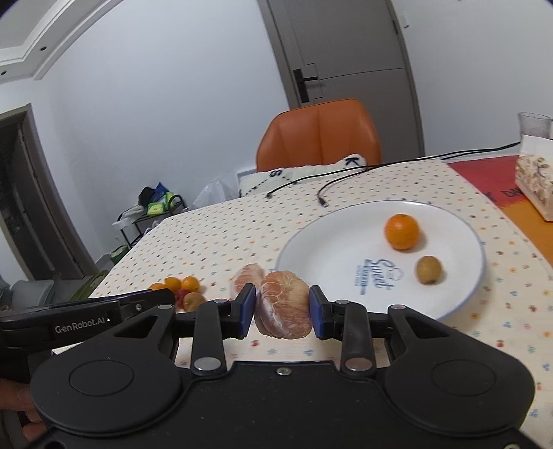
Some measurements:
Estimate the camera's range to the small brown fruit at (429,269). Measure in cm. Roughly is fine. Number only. 21
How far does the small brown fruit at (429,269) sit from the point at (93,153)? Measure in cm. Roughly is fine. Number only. 260
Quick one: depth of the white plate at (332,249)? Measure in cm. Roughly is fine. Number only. 30
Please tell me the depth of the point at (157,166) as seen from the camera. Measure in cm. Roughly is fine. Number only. 187
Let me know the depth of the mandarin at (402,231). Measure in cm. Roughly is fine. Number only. 26
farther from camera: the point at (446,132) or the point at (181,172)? point at (181,172)
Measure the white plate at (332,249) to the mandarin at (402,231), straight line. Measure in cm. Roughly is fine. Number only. 9
